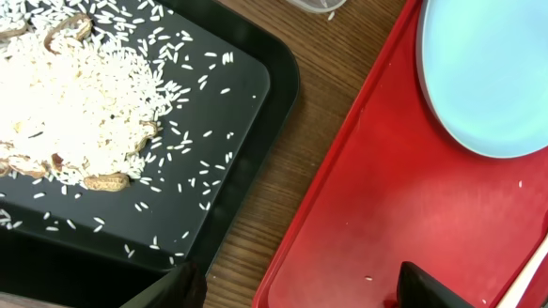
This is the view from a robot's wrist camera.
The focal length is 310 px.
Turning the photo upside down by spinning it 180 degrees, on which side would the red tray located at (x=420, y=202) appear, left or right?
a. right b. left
b

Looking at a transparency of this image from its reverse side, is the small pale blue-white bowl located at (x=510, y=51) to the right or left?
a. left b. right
a

